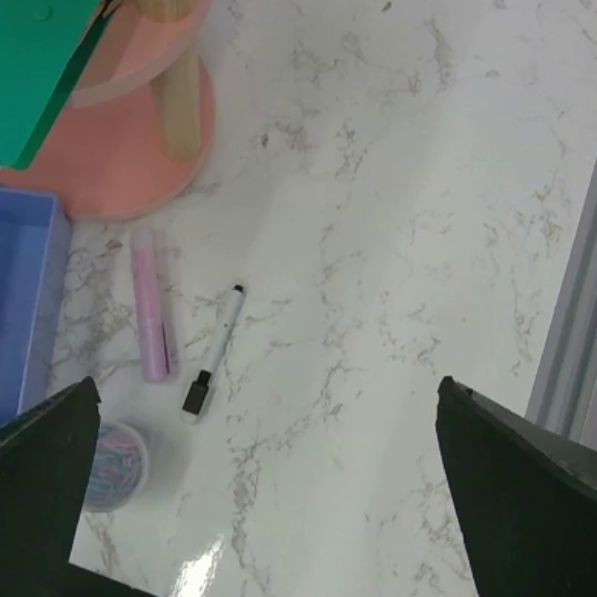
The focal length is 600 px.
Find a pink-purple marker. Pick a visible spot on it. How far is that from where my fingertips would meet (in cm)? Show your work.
Where the fingertips would meet: pixel (265, 401), depth ≈ 14.9 cm
Pink-purple marker: pixel (155, 358), depth ≈ 43.8 cm
Forward = object depth − fingertip depth = 43.8 − 14.9 = 28.9 cm
Right of the fingertips ≈ -8.4 cm
Down from the fingertips ≈ 0.9 cm
Total distance = √(forward² + right² + down²) = √(28.9² + (-8.4)² + 0.9²) = 30.1 cm
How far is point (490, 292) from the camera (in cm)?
49.5
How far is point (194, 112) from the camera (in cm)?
39.7
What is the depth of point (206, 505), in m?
0.443
